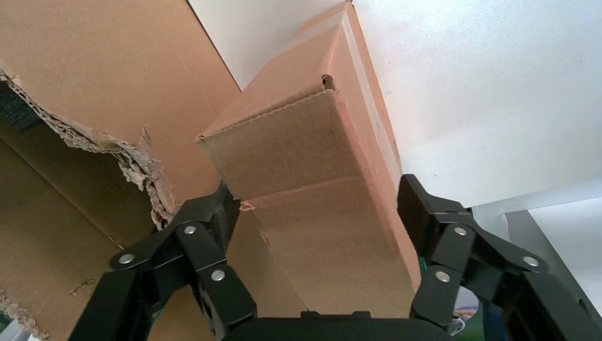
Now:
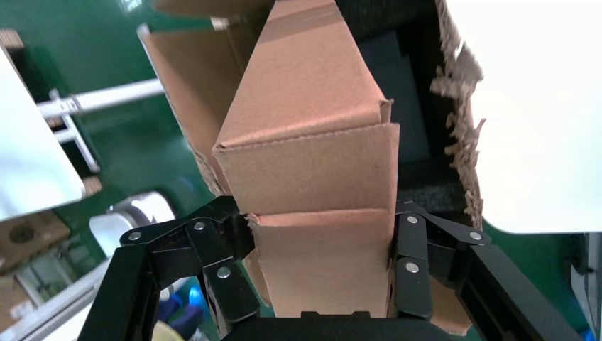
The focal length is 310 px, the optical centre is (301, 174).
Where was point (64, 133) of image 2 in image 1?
out of view
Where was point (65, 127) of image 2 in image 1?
out of view
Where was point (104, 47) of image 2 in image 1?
out of view
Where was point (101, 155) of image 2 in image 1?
out of view
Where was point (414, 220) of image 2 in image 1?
on the gripper
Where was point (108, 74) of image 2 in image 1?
out of view
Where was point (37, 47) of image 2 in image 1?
out of view
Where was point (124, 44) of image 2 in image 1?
out of view
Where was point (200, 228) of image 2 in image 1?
on the gripper
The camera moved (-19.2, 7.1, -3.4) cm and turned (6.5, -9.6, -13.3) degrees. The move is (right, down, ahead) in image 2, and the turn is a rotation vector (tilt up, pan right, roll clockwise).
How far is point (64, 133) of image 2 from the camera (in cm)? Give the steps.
Same point in image 1: out of view, so can't triangulate
Estimated depth ≈ 200.7 cm
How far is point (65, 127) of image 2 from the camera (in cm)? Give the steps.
Same point in image 1: out of view, so can't triangulate
Estimated depth ≈ 205.9 cm
